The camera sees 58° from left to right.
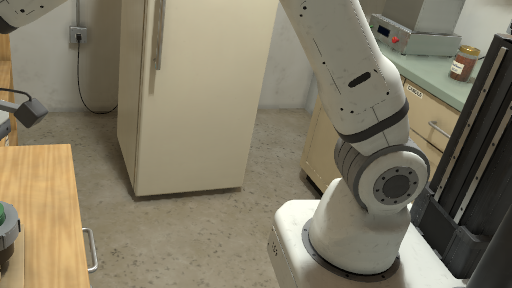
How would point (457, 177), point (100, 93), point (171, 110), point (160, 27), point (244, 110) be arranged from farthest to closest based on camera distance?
point (100, 93) → point (244, 110) → point (171, 110) → point (160, 27) → point (457, 177)

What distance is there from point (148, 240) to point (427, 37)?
4.806 feet

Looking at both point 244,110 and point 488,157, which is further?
point 244,110

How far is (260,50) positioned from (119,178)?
38.56 inches

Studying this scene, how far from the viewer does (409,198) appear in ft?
2.155

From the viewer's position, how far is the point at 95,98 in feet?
9.438

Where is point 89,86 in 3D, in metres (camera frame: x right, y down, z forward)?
(-1.020, -0.352, 2.823)

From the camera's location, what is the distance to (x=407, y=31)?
1.896 m

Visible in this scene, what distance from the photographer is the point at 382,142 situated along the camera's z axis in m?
0.617

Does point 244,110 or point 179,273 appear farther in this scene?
point 244,110

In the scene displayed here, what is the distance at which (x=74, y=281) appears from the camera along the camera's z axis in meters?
0.704

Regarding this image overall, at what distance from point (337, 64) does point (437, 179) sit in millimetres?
365

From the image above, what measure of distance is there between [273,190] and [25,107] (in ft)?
6.678

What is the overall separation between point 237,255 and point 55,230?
129.7 cm

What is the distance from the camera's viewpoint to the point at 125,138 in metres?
2.360

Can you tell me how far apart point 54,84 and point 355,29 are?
8.428 ft

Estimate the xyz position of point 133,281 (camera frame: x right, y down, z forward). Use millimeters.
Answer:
(-475, 533, 1787)

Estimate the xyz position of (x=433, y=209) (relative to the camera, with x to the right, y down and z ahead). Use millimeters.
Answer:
(309, 114, 802)

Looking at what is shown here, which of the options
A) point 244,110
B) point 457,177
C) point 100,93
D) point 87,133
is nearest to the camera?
point 457,177

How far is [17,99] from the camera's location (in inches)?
106.22

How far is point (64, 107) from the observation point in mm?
2830

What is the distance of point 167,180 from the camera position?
219.5 centimetres

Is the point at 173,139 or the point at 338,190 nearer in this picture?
the point at 338,190
